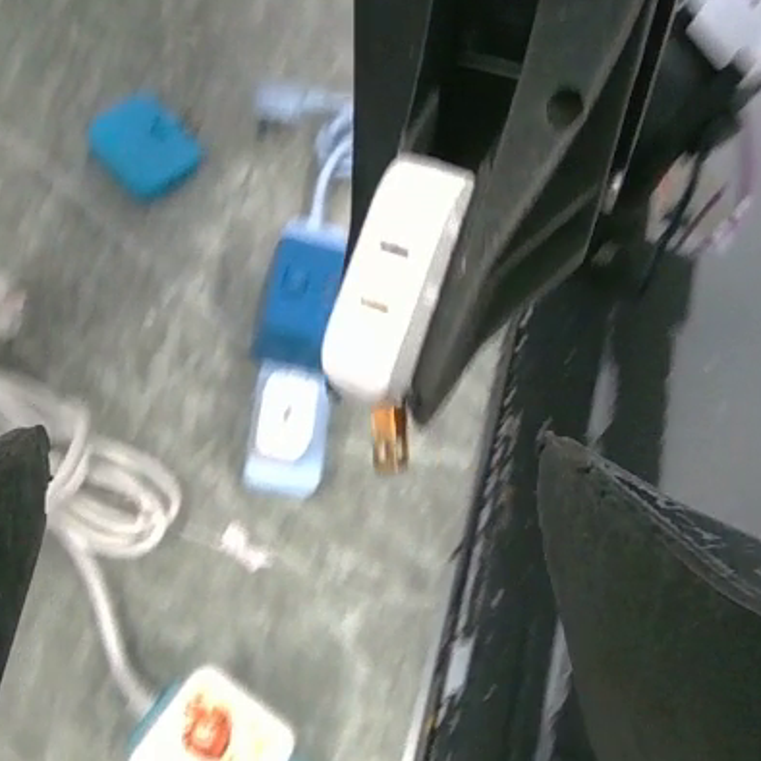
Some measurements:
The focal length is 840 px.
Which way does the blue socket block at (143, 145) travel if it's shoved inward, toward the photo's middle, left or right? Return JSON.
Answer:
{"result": "right"}
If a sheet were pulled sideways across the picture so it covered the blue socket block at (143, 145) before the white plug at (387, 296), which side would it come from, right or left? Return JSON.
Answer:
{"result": "left"}
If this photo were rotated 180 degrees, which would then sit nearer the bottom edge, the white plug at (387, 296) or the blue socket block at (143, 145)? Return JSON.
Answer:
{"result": "the blue socket block"}
